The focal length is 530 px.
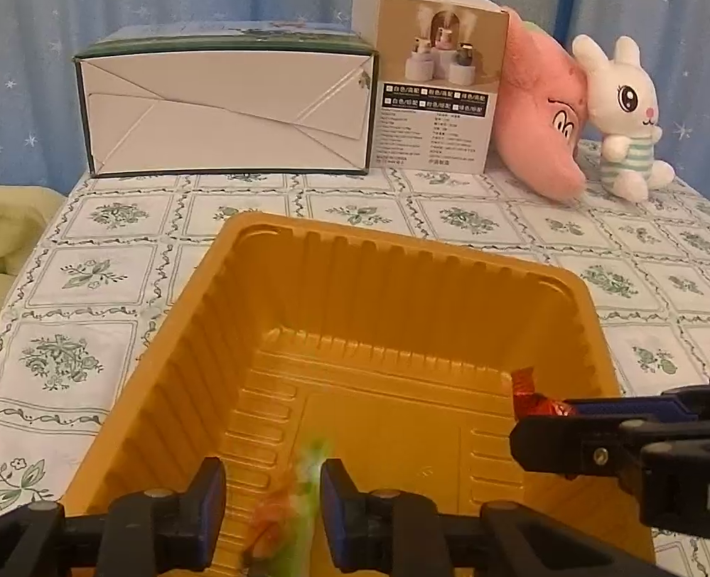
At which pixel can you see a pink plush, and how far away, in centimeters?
[541, 119], 53.2 centimeters

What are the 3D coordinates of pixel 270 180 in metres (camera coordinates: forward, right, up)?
(0.490, -0.078, 0.103)

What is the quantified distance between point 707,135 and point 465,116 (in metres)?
0.604

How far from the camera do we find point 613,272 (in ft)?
1.417

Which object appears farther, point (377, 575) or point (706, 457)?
point (377, 575)

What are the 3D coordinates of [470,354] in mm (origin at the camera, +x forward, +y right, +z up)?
(320, 71, -39)

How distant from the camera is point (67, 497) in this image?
0.150 m

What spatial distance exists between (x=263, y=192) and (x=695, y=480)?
0.426 meters

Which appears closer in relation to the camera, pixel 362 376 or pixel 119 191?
pixel 362 376

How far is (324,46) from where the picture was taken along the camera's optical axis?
0.448 metres

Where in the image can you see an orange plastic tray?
(595, 333)

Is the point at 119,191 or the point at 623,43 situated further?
the point at 623,43

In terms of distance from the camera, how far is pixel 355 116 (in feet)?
1.586

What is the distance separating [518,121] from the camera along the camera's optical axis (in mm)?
538

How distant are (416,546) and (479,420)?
0.726 feet

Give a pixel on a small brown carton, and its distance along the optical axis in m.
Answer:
[431, 77], 0.494 m

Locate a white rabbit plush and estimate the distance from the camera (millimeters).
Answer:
(624, 112), 514 millimeters

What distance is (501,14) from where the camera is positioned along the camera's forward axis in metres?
0.464

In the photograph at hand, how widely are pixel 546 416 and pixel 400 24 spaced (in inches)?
16.32

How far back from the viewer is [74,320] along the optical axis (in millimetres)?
307

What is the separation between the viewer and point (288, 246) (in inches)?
12.07
